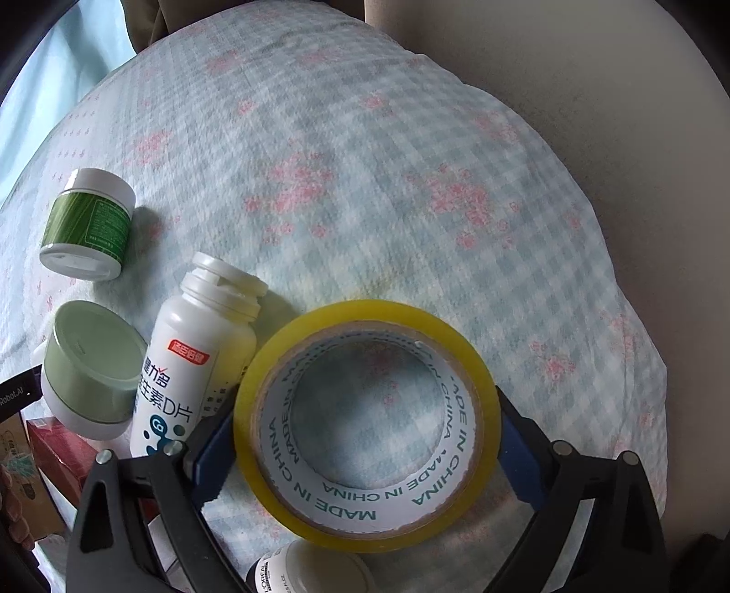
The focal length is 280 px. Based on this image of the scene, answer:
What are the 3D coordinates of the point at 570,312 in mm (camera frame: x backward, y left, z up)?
(-135, -124, 0)

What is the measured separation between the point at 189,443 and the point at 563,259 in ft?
0.69

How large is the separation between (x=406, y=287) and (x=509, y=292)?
0.06 metres

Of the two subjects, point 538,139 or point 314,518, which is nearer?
point 314,518

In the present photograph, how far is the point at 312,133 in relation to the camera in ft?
0.48

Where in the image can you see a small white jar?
(315, 570)

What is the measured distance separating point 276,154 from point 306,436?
15.8 cm

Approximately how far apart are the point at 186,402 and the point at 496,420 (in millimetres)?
117

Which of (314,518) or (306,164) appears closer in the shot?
(314,518)

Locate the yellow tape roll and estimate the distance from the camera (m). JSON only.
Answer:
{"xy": [365, 319], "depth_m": 0.092}

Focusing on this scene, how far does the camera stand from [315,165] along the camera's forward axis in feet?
0.47

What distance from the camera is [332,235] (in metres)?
0.14

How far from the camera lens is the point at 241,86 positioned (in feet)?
0.52

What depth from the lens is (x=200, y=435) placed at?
75 mm

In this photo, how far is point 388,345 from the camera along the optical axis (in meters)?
0.13

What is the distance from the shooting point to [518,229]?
0.466 feet

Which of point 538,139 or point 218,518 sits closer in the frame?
point 218,518

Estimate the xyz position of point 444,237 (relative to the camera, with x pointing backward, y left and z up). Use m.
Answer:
(-0.138, -0.041, 0.039)

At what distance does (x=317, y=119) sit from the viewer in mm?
150
